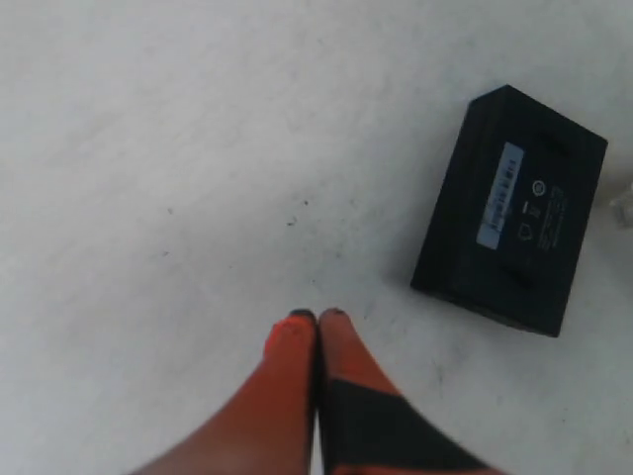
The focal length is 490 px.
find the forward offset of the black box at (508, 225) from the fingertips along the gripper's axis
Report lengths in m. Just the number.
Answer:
0.059
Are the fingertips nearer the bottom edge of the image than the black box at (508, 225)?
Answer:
yes
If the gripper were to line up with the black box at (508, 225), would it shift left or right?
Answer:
right
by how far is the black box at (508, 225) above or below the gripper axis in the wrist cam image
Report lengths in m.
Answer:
up by 0.008
